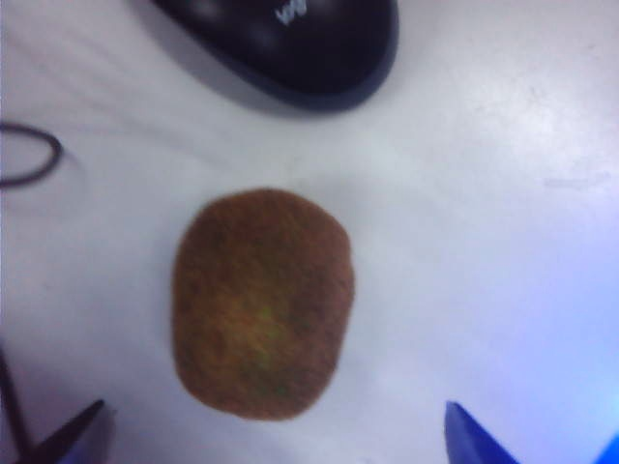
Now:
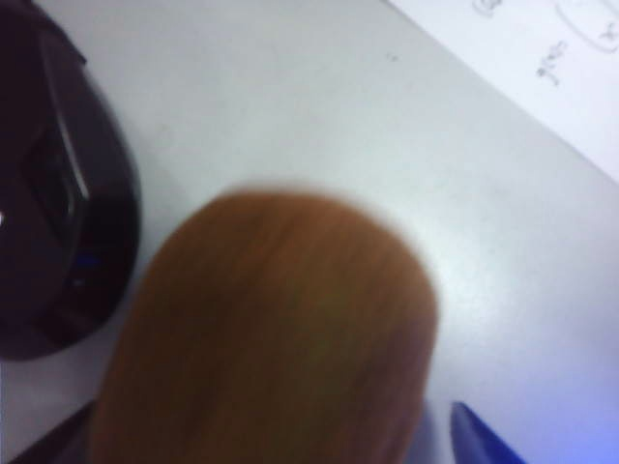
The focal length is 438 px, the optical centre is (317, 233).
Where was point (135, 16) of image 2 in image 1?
out of view
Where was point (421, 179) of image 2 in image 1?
out of view
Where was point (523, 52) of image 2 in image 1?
out of view
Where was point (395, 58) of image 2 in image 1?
out of view
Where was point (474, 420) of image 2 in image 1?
on the gripper
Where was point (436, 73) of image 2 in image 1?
out of view
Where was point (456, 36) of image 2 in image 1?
out of view
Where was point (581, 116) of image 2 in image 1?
out of view
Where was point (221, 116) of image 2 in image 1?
out of view
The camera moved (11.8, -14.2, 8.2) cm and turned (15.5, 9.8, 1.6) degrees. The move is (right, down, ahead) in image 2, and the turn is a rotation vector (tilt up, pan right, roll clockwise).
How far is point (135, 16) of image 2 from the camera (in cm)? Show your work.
Same point in image 1: out of view, so can't triangulate
Depth by eye ~ 12.2 cm
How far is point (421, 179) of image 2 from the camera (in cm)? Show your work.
Same point in image 1: out of view, so can't triangulate
Depth by eye ~ 11.9 cm
